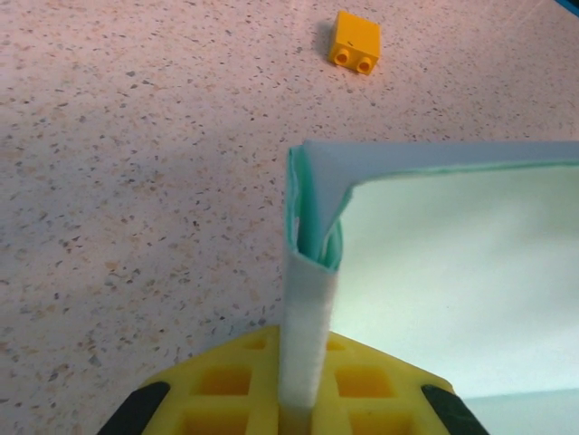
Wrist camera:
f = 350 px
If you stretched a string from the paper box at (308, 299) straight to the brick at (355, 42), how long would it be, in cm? 22.5 cm.
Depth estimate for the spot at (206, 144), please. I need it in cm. 17.5 cm.
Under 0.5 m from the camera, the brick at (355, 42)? Yes.
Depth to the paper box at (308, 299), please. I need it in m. 0.048 m.
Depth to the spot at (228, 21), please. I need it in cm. 22.7 cm.
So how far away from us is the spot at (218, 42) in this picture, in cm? 21.4 cm.
